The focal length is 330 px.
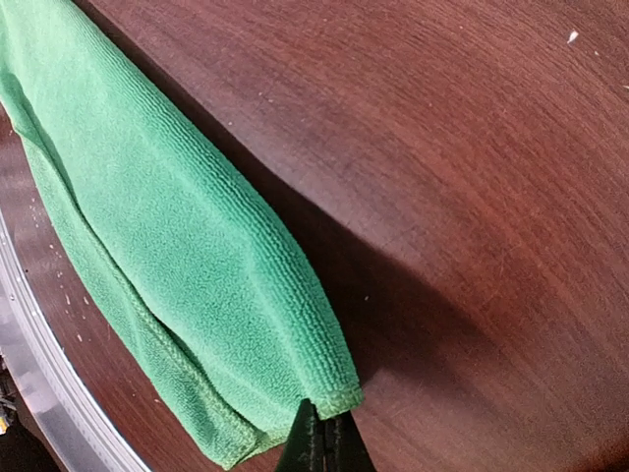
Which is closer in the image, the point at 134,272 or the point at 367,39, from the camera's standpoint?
the point at 367,39

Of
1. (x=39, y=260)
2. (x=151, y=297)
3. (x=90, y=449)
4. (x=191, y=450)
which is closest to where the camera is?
(x=151, y=297)

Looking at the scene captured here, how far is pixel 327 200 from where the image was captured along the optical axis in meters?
0.108

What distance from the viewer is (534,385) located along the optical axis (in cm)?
8.8

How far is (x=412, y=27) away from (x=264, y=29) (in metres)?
0.054

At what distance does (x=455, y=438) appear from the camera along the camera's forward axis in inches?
4.02

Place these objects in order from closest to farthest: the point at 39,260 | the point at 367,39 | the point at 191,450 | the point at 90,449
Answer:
the point at 367,39 → the point at 191,450 → the point at 39,260 → the point at 90,449

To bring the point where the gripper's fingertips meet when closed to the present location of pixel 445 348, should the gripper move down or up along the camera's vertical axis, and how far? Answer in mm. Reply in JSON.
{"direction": "up", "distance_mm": 17}

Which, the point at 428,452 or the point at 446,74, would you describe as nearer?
the point at 446,74

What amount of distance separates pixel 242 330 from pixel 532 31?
0.143 metres

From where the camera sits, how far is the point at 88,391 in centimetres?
23.9

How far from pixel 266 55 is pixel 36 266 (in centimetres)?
30.8

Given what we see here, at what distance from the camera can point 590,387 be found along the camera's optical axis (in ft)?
0.258

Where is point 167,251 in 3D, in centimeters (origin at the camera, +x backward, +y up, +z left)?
(-13.5, -0.7, 6.6)

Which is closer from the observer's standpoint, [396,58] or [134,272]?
[396,58]

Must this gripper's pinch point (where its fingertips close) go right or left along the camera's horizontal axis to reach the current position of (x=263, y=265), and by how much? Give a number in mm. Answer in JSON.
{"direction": "left", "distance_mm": 19}

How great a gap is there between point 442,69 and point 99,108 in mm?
172

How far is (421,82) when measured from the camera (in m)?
0.089

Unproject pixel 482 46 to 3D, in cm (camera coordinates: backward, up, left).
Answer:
(-7.9, 5.5, -4.8)

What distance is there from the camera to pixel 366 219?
0.103m

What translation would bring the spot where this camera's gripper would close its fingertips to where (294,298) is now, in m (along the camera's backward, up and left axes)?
(-0.008, 0.035, 0.009)

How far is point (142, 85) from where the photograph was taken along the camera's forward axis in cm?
12.8

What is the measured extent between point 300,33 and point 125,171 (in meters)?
0.105

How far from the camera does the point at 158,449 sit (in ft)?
0.655

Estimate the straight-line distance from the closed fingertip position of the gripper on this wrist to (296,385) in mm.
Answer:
25

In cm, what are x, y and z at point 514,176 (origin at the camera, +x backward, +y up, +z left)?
(-8.3, 1.6, -5.5)
